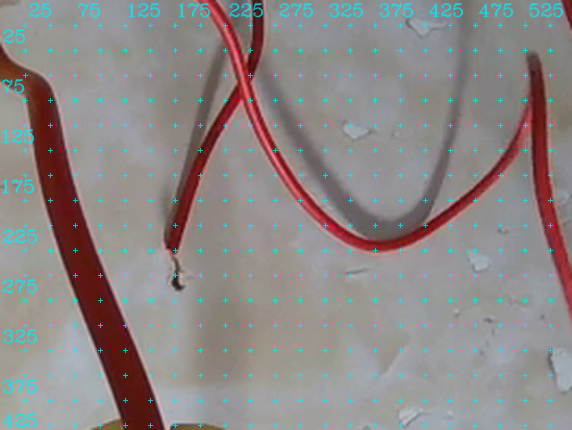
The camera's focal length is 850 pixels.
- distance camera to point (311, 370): 225 mm
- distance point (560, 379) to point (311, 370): 88 mm
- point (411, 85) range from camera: 273 mm
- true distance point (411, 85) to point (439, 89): 12 mm
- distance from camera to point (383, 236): 250 mm
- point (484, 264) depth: 268 mm
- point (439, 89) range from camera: 279 mm
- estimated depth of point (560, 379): 272 mm
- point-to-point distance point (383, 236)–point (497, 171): 54 mm
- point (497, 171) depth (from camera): 282 mm
